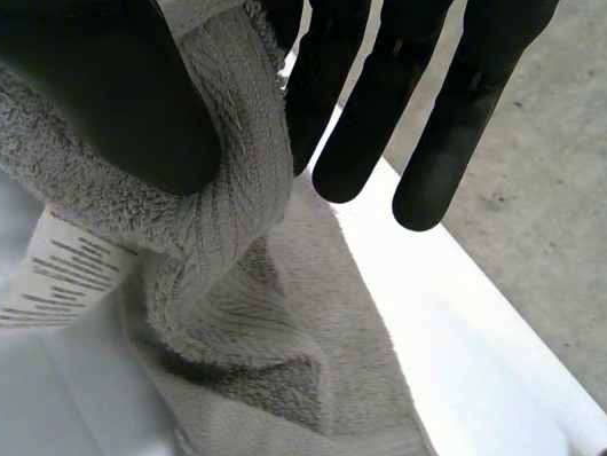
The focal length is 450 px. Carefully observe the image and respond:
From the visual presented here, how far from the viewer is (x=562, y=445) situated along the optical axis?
0.399m

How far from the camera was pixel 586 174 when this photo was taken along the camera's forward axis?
52.8 cm

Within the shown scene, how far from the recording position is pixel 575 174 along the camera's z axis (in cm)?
53.4

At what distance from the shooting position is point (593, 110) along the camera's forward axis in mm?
515

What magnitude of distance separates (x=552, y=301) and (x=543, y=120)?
0.720ft

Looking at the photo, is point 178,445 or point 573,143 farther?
point 573,143

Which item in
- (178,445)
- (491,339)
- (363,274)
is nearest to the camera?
(178,445)

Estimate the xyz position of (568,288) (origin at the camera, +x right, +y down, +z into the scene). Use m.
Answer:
(0.317, 0.072, 0.556)

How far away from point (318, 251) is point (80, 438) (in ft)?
0.618

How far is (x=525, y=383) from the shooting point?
0.439 meters

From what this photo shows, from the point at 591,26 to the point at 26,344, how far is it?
1.973 ft

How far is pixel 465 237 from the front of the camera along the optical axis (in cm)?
60.5

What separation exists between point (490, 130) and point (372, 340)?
397 mm

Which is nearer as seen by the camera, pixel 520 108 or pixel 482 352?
pixel 482 352

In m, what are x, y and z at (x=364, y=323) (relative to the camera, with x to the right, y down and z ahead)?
(0.038, 0.060, 0.287)

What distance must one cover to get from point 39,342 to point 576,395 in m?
0.561

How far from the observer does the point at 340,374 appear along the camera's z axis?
24.4 centimetres

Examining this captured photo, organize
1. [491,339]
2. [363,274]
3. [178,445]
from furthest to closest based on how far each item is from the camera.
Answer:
[491,339] → [363,274] → [178,445]

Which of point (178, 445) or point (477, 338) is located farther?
point (477, 338)

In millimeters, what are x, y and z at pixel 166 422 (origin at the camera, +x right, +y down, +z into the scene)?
(-52, 74, 172)

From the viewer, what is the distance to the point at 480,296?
1.691ft

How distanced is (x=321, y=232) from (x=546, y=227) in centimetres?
36.3

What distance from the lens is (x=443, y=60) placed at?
0.586 meters
